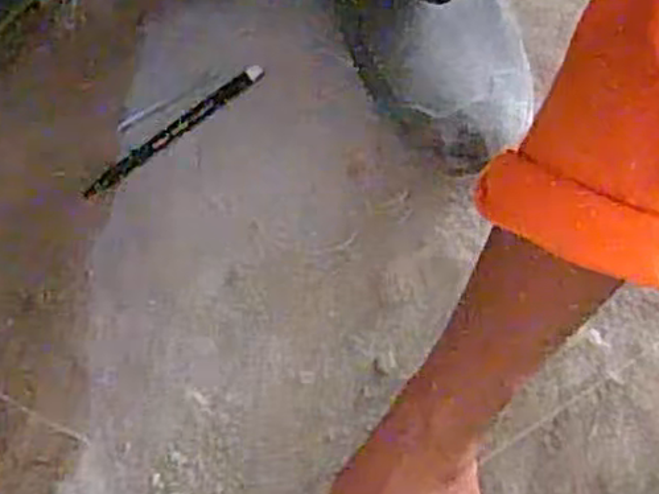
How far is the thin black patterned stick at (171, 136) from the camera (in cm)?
58.1
